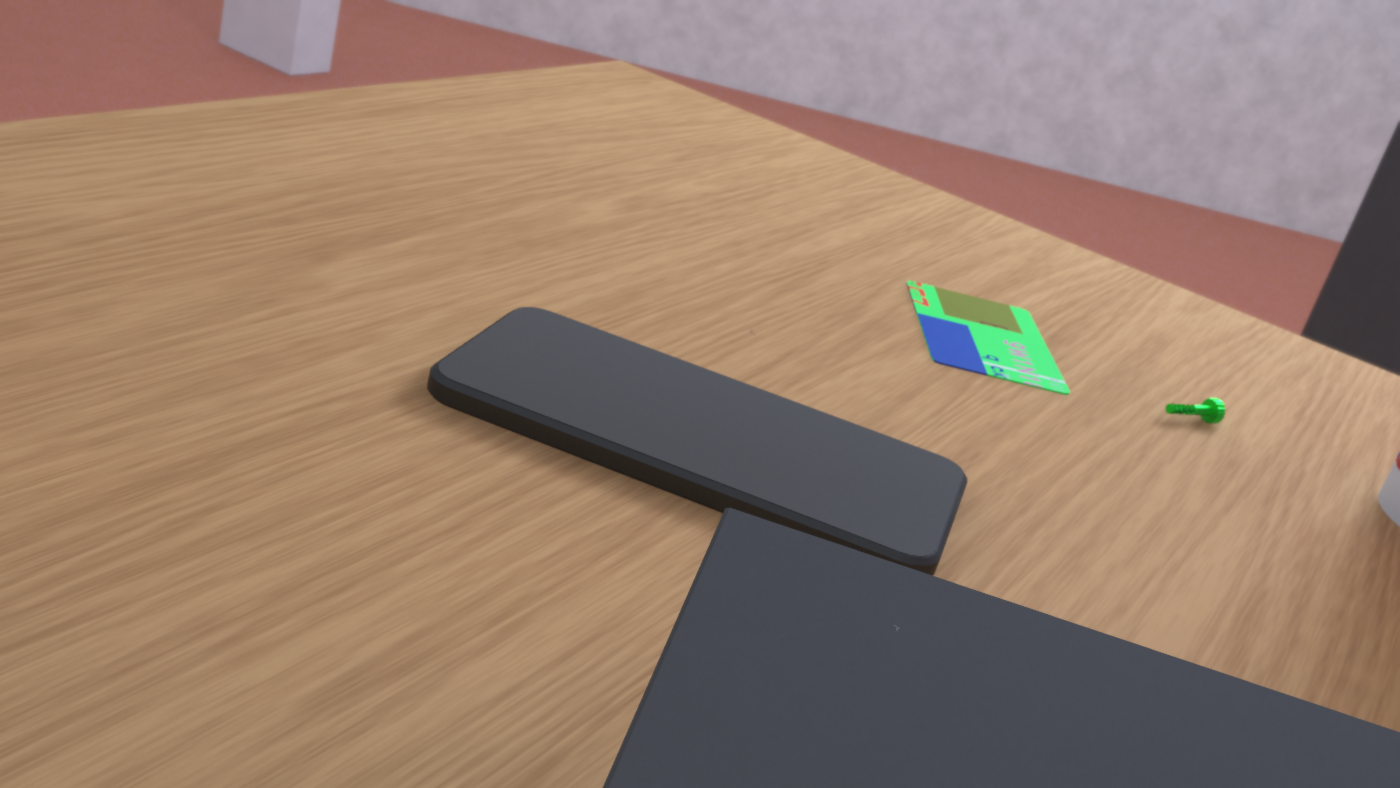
how far away is the bolt at pixel [1205, 410] from the camera in this shot
Give it in mm. No need to be exact. Reply in plain English. -> As far as I can tell, the bolt at pixel [1205, 410] is 567 millimetres from the camera.
Tell me the distance from the viewpoint to the phone at pixel [703, 435]. Give it in mm. No need to be exact. Reply in plain English. -> The z-distance from the camera to the phone at pixel [703, 435] is 432 millimetres.
I want to know how far the surface at [873, 21] is from the camera. Give it in mm. No need to be exact. Reply in plain English. -> From the lens, the surface at [873, 21] is about 3772 millimetres away.
Find the distance between the card at pixel [984, 338] and the bolt at pixel [1205, 410]. Give it in mm. No need to be exact. Reply in plain English. -> The estimated distance from the bolt at pixel [1205, 410] to the card at pixel [984, 338] is 87 millimetres.
Camera-to-surface at [1105, 717] range in mm? No need to be exact. Reply in plain English. -> The range from the camera to the surface at [1105, 717] is 246 millimetres.
Which has the lower depth value, the card at pixel [984, 338] or the surface at [483, 411]? Reply in plain English. -> Looking at the card at pixel [984, 338] and the surface at [483, 411], the camera sits closer to the surface at [483, 411].
How much extra depth does the surface at [572, 362] have over the surface at [803, 599] in mm? No need to be exact. Reply in plain English. -> The surface at [572, 362] sits deeper in the scene than the surface at [803, 599], by 198 millimetres.
is the surface at [514, 413] more distant from the lens than the surface at [971, 687] -> Yes
